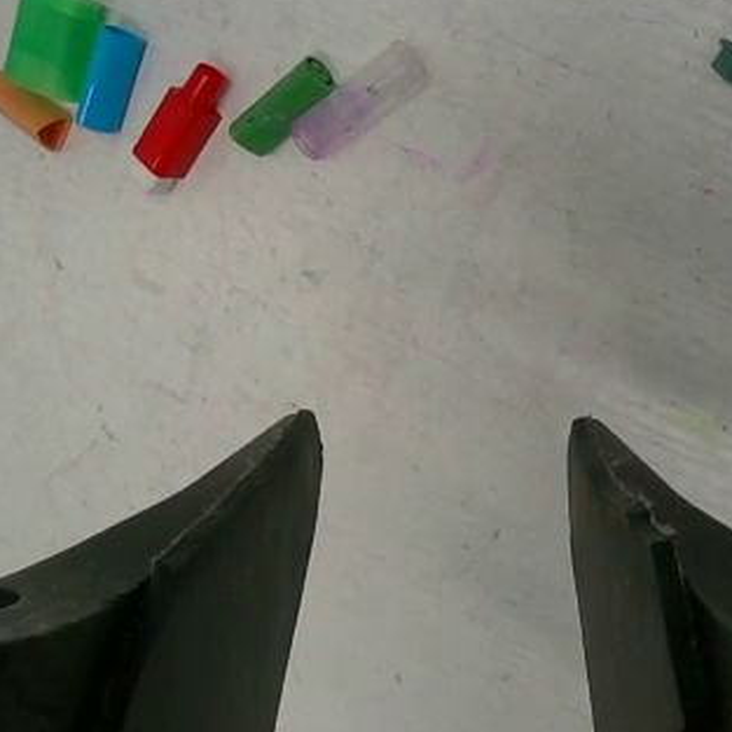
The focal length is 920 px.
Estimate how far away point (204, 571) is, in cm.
8.9
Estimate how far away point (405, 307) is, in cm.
25.2
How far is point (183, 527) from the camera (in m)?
0.096
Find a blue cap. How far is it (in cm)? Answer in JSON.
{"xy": [118, 47], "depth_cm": 26.5}
